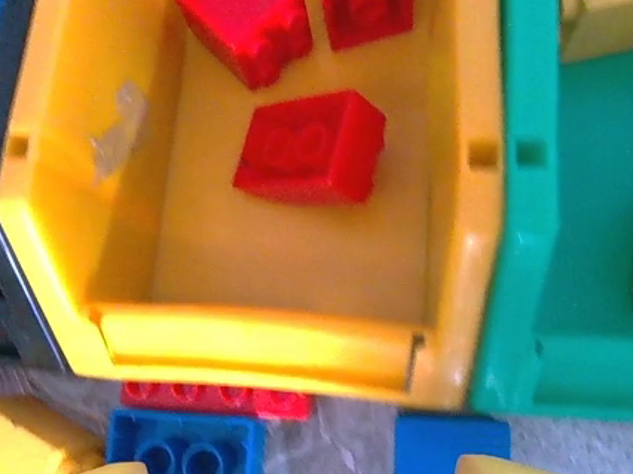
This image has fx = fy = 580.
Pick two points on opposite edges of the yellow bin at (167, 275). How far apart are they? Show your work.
Physical span ≈ 12.1 cm
Edge pixels: (3, 159), (501, 159)
Apparent span = 501 − 3 = 498 px
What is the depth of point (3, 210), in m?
0.145
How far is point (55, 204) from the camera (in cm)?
15.4
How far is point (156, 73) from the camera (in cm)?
20.6
